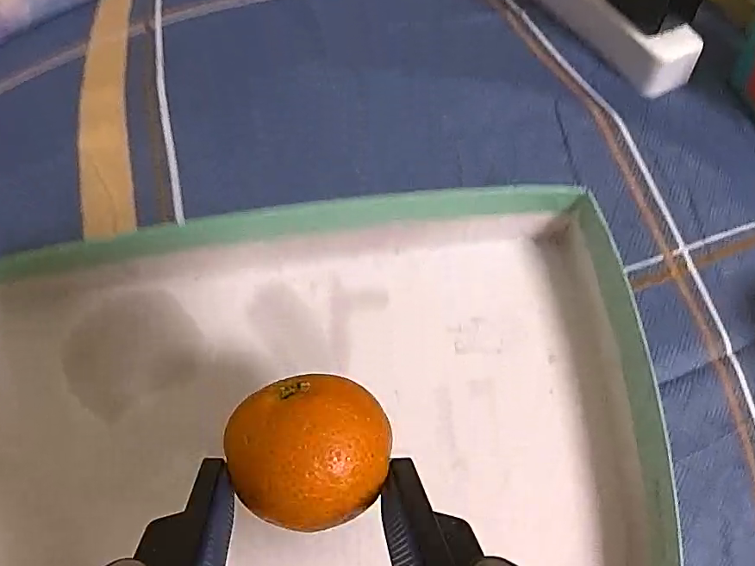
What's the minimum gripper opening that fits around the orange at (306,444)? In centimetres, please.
3.4 cm
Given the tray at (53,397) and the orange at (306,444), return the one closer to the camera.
the orange
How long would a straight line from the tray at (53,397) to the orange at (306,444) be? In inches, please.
5.3 in
